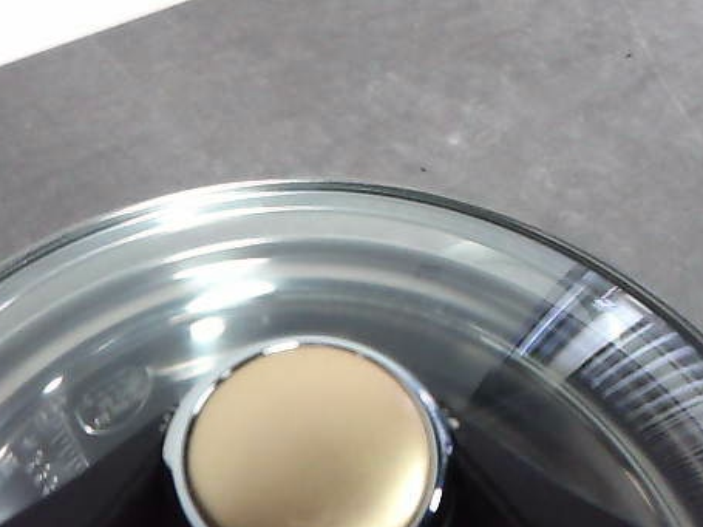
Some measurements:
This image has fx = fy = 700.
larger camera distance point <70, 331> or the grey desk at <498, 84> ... grey desk at <498, 84>
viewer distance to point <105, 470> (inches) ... 3.9
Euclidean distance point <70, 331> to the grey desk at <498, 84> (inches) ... 17.4
